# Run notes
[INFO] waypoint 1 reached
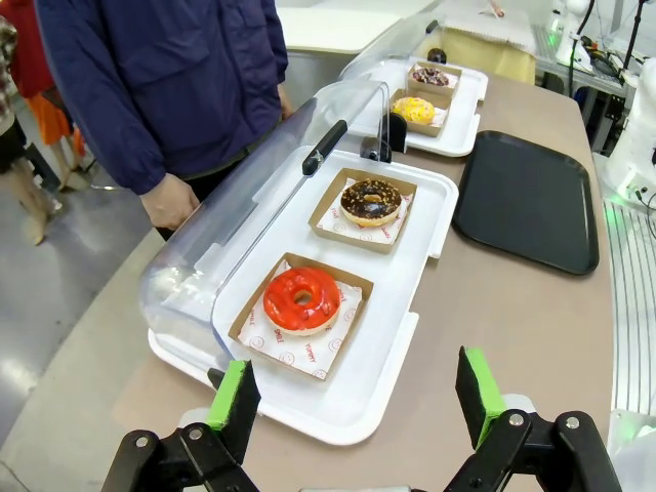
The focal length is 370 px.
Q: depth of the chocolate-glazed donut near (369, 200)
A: 57 centimetres.
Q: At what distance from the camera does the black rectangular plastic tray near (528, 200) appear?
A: 60 centimetres.
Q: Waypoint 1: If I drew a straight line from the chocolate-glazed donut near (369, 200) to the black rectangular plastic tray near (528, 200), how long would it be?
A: 30 centimetres.
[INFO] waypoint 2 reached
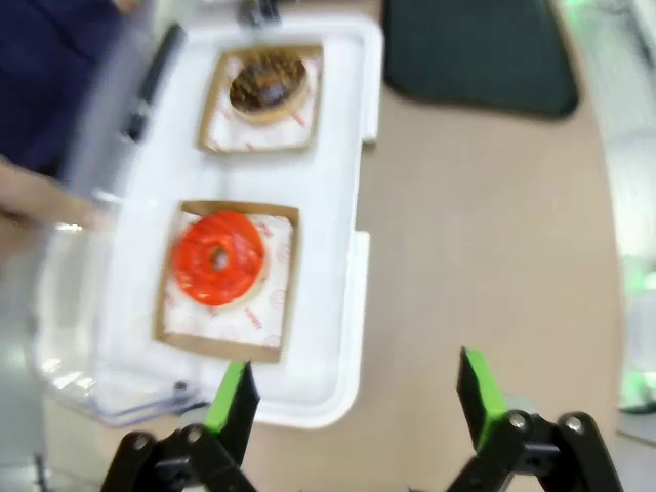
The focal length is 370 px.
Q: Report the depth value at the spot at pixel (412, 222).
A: 36 centimetres.
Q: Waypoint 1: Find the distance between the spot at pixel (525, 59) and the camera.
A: 137 centimetres.
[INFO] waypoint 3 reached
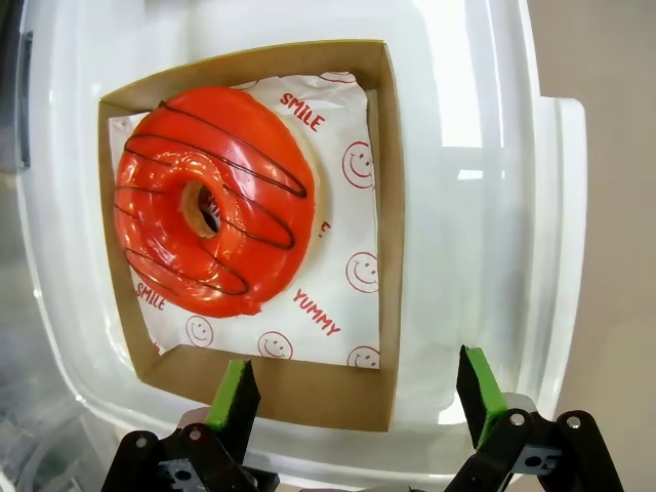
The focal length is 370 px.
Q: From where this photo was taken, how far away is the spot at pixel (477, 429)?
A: 11 centimetres.
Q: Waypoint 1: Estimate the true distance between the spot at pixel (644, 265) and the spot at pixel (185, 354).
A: 96 centimetres.
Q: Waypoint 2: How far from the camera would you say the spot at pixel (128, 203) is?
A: 40 centimetres.
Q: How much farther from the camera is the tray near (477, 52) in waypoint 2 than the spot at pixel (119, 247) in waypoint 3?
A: 25 centimetres.
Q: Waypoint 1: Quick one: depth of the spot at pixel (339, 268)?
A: 47 centimetres.
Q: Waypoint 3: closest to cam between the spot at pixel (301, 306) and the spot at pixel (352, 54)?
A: The spot at pixel (352, 54).
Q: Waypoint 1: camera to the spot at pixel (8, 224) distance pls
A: 202 centimetres.
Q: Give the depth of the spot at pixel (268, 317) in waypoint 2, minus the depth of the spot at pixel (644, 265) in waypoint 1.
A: -31 centimetres.
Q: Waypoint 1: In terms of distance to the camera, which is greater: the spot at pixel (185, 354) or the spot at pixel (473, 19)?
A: The spot at pixel (473, 19).
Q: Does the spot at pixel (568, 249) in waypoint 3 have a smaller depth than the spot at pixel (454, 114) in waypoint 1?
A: Yes.
